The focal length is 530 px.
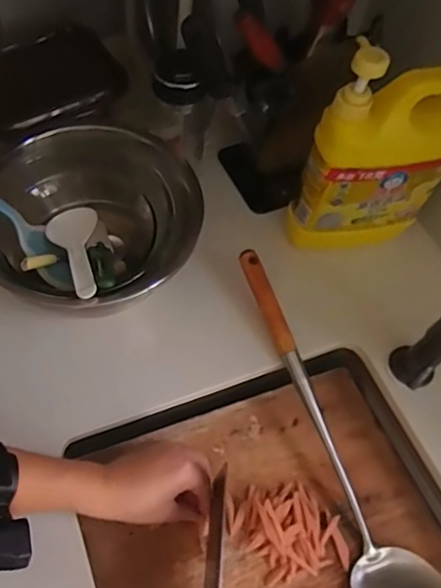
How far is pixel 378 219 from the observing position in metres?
0.627

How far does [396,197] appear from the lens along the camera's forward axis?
60.3 cm

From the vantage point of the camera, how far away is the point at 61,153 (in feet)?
1.971

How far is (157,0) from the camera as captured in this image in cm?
69.6

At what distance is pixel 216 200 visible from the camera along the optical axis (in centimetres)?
69.4

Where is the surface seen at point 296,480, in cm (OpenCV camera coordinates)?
(7.5, 19.8, 57.8)

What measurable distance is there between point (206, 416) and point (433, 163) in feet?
1.156

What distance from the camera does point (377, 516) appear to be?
572 mm

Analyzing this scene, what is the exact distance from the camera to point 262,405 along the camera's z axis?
617 mm

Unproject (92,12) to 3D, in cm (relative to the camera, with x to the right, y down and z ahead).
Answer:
(-20.0, -42.9, 78.5)

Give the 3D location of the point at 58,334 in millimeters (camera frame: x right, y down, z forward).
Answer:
(-200, 49, 618)

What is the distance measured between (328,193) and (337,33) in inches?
6.08

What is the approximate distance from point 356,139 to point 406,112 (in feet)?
0.158

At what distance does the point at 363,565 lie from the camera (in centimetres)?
54.0

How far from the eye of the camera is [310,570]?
1.752 feet

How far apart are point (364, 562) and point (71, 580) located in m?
0.285
